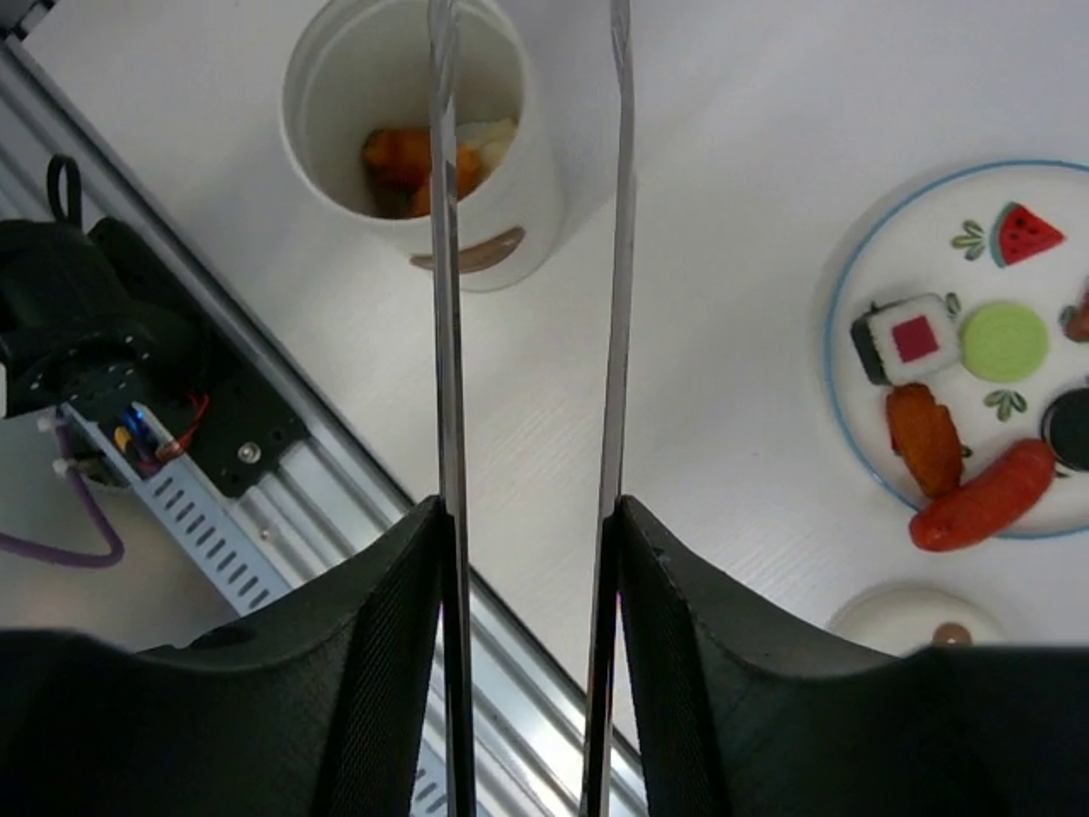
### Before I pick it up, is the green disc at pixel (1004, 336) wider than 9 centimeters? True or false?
false

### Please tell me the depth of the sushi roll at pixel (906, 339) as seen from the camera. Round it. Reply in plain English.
Depth: 35 centimeters.

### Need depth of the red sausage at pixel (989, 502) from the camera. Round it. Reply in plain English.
That's 34 centimeters.

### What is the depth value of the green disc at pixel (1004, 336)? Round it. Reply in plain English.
That's 37 centimeters.

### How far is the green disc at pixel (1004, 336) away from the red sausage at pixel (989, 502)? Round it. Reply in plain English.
My estimate is 10 centimeters.

